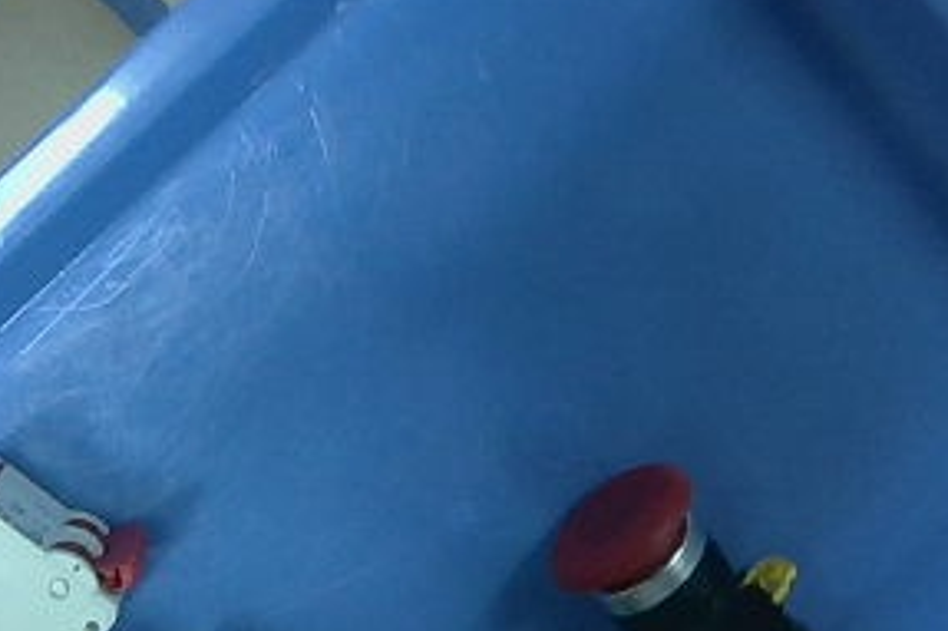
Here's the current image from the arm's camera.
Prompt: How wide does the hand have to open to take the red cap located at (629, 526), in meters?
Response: approximately 0.036 meters

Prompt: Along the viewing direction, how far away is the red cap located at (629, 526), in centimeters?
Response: approximately 34.3 centimeters

